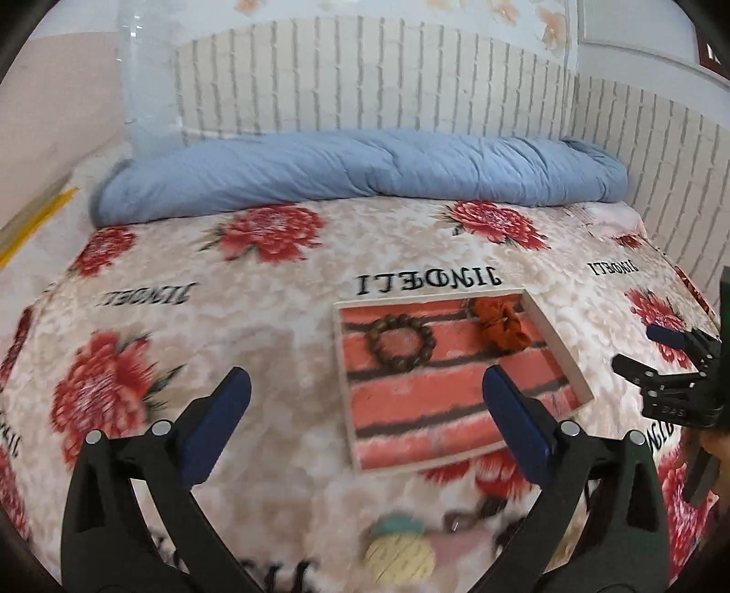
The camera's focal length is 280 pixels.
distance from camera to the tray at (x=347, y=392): 303 mm.
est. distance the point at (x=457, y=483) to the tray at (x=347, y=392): 164 mm.
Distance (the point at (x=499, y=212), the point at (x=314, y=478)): 788 mm.
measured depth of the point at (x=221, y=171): 659 mm.
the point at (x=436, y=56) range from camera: 804 mm.
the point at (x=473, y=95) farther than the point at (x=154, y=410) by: 654 mm.
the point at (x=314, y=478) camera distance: 242 mm.
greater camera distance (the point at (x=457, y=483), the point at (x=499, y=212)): The point at (x=499, y=212).
